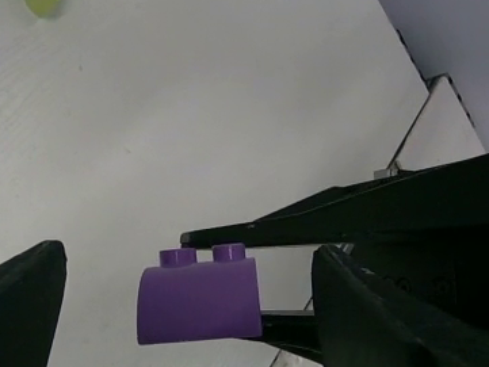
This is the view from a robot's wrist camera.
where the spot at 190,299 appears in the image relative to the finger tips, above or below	Below.
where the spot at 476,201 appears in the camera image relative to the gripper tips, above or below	Above.
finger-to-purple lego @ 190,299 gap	13 mm.
